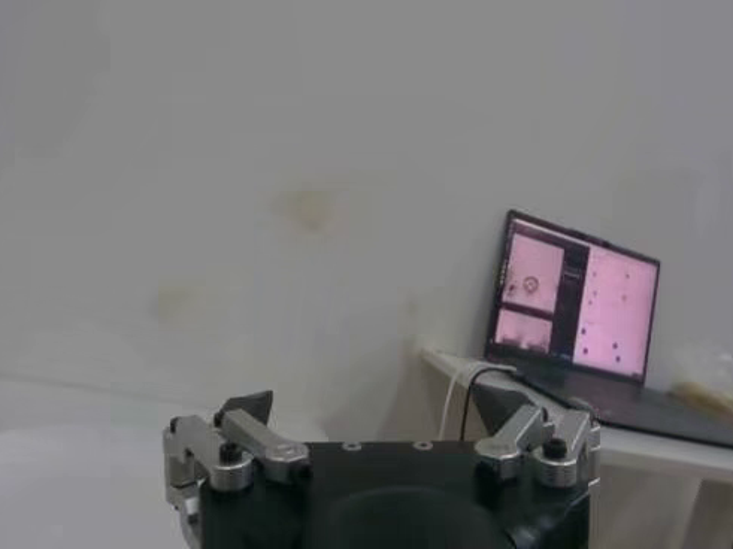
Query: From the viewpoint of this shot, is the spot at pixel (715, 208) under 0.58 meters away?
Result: no
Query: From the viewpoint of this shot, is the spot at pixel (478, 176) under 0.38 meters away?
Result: no
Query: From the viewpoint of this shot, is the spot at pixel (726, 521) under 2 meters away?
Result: yes
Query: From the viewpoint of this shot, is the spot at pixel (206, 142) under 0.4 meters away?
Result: no
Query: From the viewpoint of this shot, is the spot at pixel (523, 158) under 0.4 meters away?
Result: no
